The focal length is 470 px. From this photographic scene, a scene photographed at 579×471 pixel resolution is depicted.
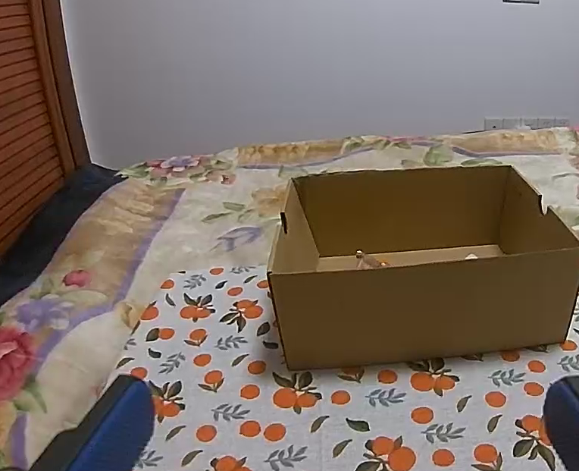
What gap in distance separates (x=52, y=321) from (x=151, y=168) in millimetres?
676

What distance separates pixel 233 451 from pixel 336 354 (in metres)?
0.145

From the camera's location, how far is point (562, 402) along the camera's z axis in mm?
94

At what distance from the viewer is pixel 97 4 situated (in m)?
1.754

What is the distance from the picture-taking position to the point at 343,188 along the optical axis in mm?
625

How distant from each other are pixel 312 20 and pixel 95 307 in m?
1.554

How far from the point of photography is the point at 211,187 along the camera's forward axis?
1.036 m

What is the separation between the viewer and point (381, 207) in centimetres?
63.2

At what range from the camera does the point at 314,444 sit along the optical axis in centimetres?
38.8

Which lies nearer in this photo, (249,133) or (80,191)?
(80,191)

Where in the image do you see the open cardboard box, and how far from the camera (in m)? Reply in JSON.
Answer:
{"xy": [425, 308], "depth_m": 0.424}

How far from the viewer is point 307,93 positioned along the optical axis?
74.84 inches

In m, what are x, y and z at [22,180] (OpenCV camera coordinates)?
(-0.552, -0.114, 0.839)

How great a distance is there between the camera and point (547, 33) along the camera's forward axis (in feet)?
5.447

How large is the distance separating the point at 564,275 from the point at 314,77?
1.636 metres

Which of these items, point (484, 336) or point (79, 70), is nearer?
point (484, 336)

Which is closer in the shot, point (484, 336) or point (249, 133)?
point (484, 336)

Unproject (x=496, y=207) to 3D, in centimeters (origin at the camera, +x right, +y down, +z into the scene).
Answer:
(29.2, -4.1, 61.4)
